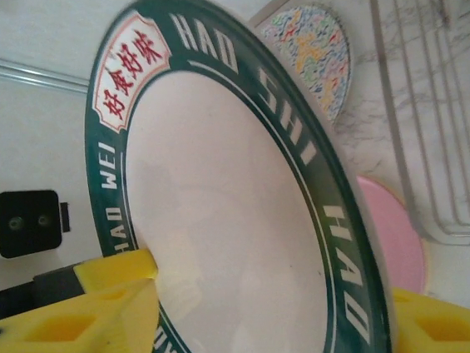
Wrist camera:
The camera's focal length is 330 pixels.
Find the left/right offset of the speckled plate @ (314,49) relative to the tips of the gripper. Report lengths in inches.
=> right: 3.2 in
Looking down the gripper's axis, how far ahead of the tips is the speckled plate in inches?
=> 17.1 in
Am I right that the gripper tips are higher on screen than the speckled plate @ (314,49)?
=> no
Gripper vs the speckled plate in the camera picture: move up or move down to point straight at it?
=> up
